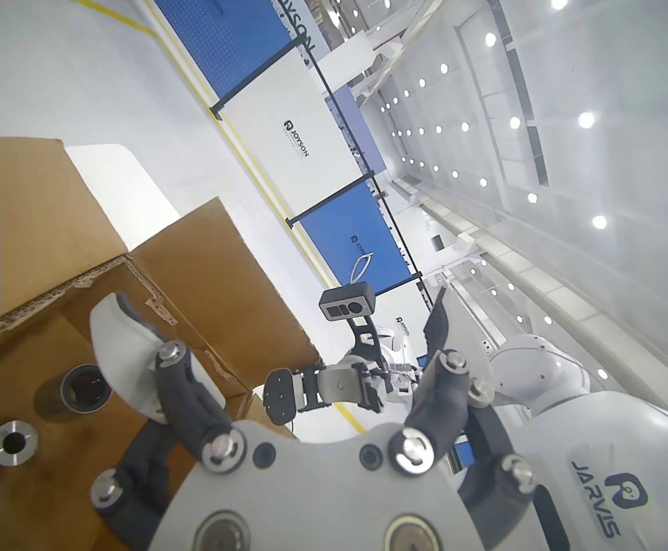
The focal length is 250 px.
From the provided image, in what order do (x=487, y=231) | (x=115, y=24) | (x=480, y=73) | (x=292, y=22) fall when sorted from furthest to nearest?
(x=487, y=231), (x=480, y=73), (x=292, y=22), (x=115, y=24)

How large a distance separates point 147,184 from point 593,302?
6.296m

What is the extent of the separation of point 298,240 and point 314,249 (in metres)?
0.247

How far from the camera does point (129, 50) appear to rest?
1.665m

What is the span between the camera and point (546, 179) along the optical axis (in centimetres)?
401.4

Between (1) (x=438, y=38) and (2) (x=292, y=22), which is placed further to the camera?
(1) (x=438, y=38)

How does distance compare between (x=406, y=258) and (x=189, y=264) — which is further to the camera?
(x=406, y=258)

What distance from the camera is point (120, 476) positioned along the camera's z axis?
2.57 inches

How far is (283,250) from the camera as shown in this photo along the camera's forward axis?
2.664 meters

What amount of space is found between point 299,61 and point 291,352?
2.831 m

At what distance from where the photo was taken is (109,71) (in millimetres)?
1413

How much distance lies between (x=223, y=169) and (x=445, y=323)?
2510mm

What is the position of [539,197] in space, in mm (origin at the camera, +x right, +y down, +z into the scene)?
(3926, -1476, 4265)

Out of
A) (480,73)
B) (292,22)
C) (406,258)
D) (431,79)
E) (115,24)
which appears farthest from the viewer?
(431,79)

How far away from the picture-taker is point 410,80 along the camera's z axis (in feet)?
18.338

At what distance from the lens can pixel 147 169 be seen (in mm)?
1400

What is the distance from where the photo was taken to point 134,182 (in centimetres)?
49.5

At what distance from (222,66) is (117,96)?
1.326m

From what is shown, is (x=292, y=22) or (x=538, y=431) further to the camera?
(x=292, y=22)

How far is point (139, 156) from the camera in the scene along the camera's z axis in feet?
4.525

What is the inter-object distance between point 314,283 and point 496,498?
3.117 metres

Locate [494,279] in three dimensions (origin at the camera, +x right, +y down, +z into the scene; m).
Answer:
(4.002, -0.016, 5.596)

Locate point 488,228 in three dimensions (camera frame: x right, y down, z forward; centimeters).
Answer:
(393.7, -120.9, 572.3)
